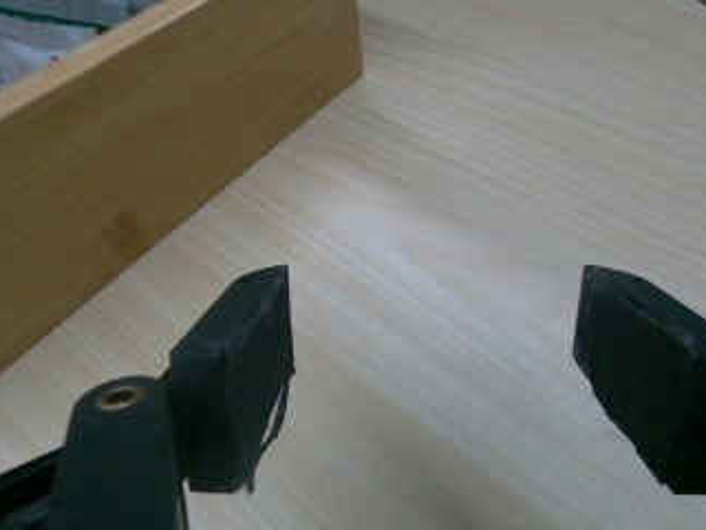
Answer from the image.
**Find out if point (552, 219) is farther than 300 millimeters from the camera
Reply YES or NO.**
NO

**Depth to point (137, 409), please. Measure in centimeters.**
6.3 centimeters

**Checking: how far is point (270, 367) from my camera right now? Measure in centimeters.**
8.5 centimeters

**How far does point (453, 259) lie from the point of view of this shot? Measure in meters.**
0.188 meters

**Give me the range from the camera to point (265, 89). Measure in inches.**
8.3 inches

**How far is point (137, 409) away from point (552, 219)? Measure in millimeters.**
175 millimeters

